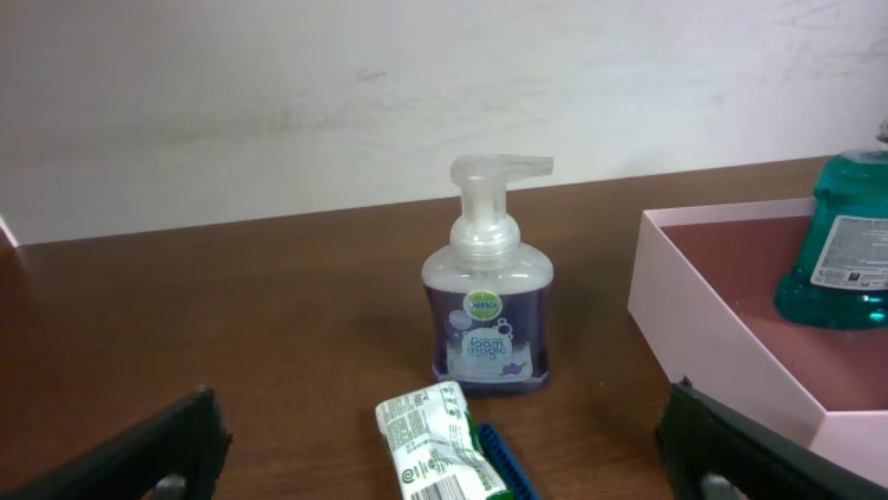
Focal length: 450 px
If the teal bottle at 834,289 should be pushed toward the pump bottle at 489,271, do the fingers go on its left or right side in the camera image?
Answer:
right
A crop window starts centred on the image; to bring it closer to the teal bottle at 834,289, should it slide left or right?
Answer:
right
